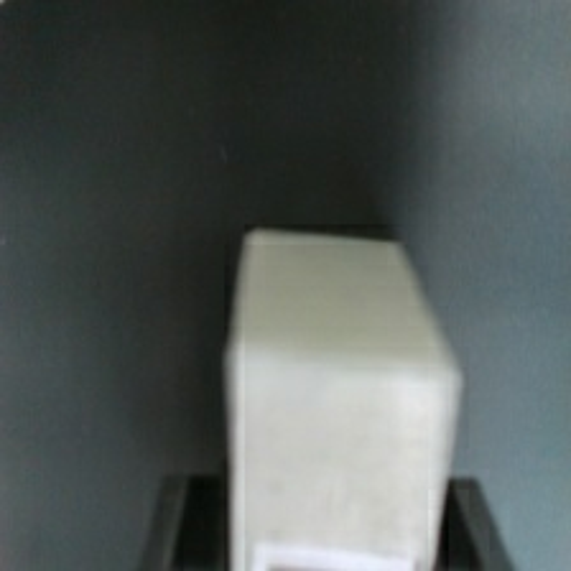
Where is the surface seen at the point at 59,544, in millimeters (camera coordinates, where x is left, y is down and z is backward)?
(56, 36, -98)

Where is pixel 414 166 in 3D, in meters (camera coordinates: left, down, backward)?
(-0.024, -0.013, -0.079)

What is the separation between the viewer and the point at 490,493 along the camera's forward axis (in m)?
0.095

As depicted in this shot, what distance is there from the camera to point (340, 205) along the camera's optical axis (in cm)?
8.0

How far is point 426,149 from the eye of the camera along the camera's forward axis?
0.256ft

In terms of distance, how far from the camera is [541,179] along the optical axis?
79mm

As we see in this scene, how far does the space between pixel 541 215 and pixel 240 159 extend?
2.37 inches

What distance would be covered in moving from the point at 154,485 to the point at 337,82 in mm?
66

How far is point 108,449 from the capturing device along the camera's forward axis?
0.303 ft

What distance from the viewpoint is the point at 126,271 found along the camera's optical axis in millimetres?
83

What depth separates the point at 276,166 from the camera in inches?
3.10

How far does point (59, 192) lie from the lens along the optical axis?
0.262ft

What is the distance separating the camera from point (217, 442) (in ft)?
0.302

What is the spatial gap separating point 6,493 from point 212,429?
0.051 metres

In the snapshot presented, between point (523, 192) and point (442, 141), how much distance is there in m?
0.018

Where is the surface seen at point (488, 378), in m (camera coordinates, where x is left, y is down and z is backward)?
(-0.043, 0.012, -0.088)

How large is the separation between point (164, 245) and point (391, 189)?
0.046 metres
